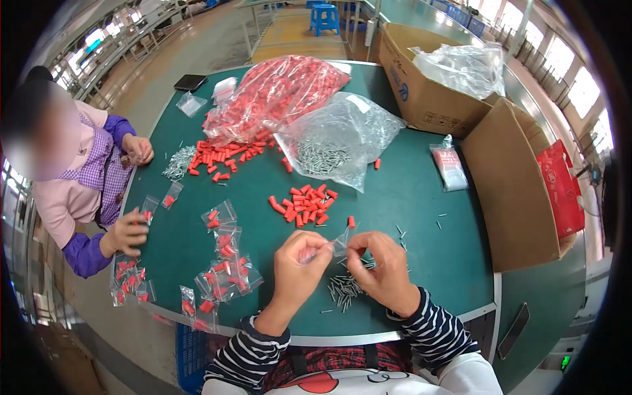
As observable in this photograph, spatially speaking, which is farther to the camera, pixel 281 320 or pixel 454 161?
pixel 454 161

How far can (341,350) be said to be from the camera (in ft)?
1.020

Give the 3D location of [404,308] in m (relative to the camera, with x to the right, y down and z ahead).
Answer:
(0.131, 0.149, 0.230)

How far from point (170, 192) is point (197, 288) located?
0.781ft

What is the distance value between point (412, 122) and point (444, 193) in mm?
190

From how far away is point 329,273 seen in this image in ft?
1.105

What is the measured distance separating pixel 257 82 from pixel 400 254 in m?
0.479

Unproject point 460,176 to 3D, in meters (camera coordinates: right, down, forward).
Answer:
(0.351, -0.057, 0.377)

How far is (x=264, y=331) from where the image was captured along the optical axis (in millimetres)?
246

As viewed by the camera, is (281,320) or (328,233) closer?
(281,320)

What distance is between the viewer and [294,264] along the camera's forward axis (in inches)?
9.96

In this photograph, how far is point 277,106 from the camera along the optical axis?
1.375 ft

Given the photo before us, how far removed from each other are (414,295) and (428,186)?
0.252 metres

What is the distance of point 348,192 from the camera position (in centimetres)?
39.3

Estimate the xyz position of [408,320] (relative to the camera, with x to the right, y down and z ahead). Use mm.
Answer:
(142, 173, 232)

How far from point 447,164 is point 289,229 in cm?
37.9

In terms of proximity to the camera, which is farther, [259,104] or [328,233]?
[259,104]

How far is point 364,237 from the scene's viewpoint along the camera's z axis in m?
0.255

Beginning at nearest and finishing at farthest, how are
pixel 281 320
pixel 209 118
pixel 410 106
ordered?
pixel 281 320 < pixel 209 118 < pixel 410 106

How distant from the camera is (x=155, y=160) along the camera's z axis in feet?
1.458

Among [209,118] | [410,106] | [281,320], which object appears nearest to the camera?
[281,320]

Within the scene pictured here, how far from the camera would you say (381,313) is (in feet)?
0.989

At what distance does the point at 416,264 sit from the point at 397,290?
135mm
